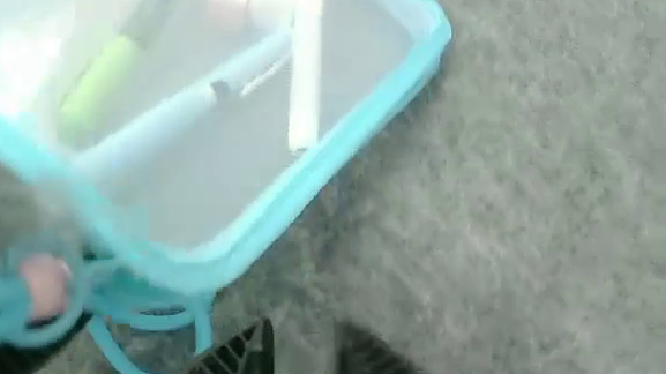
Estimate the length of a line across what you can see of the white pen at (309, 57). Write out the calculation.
True size ~ 1.4 cm
Opposite edges: (292, 57), (320, 58)
Apparent size = sqrt((320 - 292)**2 + (58 - 57)**2) = 28 px
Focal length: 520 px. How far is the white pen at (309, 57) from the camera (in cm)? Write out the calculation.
Depth = focal length * true size / apparent size = 520 * 1.4 / 28 = 26.0 cm
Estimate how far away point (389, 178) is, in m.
0.239
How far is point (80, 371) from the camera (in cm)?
19.7
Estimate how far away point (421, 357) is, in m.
0.220
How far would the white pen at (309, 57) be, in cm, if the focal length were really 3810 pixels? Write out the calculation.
Depth = focal length * true size / apparent size = 3810 * 1.4 / 28 = 190.5 cm
